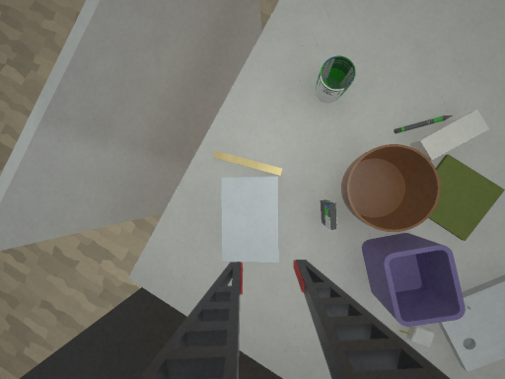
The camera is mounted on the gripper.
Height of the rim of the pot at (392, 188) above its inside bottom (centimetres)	6.8
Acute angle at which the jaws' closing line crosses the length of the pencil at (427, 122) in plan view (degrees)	13
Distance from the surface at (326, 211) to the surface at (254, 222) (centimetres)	12.2
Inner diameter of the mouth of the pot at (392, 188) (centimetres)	12.8
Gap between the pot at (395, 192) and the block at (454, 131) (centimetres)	3.0
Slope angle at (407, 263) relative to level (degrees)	0
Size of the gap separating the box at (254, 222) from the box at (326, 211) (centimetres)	7.9
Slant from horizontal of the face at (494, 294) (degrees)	0
